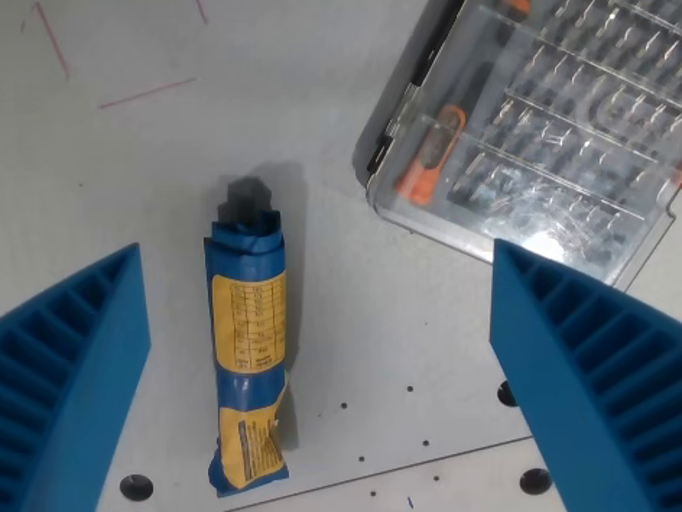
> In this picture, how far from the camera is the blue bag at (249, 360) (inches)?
16.1in
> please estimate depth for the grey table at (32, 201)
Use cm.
40.4cm
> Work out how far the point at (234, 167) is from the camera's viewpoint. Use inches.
15.8in
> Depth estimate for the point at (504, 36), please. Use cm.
36.5cm
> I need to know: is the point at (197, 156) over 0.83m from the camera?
No
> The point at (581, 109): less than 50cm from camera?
Yes
